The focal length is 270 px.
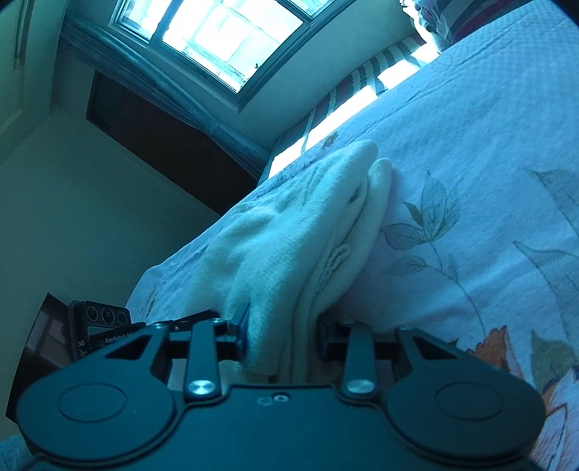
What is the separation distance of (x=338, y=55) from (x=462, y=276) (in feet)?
5.781

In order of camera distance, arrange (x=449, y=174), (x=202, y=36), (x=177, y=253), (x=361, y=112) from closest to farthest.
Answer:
(x=449, y=174), (x=361, y=112), (x=177, y=253), (x=202, y=36)

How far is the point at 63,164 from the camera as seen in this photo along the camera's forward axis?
1.986 metres

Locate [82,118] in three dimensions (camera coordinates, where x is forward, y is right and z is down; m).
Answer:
(2.140, -2.263, -1.331)

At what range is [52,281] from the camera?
173.7 centimetres

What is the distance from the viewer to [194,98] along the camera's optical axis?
1824 mm

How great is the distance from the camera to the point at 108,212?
2.228m

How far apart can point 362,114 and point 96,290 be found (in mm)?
2613

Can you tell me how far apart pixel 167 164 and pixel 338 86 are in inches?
71.77

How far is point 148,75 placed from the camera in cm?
158.1

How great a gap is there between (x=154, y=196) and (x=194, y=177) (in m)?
0.491

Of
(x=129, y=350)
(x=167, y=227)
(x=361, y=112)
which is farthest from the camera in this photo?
(x=167, y=227)

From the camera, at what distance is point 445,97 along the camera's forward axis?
6.72 inches

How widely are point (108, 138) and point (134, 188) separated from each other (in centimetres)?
69.4

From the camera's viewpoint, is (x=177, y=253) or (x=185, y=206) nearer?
(x=177, y=253)

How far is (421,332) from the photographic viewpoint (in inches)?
3.18

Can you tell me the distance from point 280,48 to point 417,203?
6.004 ft

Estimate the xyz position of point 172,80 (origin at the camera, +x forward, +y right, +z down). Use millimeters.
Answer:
(1717, -895, -1215)

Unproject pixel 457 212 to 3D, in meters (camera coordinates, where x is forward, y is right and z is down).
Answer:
(0.120, 0.086, -0.013)

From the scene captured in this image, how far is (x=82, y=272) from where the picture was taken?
6.412ft

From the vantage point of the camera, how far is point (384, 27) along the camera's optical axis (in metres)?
1.177

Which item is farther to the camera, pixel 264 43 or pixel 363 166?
pixel 264 43

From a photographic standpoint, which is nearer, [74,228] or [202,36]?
[202,36]
